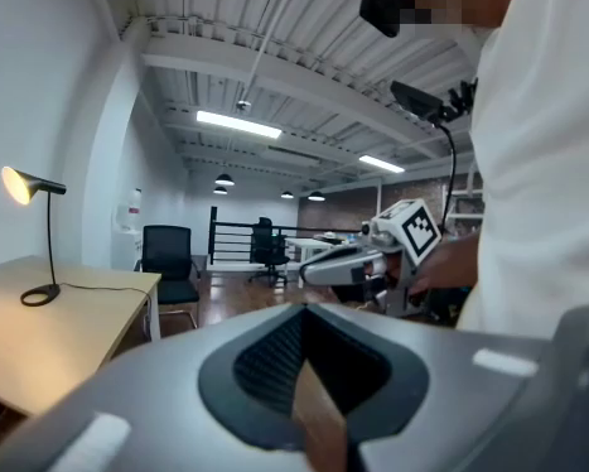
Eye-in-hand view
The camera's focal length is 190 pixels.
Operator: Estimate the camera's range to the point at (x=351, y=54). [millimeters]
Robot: Maybe 1374 mm.
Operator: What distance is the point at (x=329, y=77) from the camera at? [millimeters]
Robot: Its depth is about 1752 mm.
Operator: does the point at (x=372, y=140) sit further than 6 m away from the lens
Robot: nope
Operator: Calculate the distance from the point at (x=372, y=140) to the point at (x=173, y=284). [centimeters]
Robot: Best guess: 387.9 cm.
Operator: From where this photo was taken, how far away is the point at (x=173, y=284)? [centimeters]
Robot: Around 143.3 cm.
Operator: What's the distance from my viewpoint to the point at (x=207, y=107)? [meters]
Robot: 2.459 m from the camera.
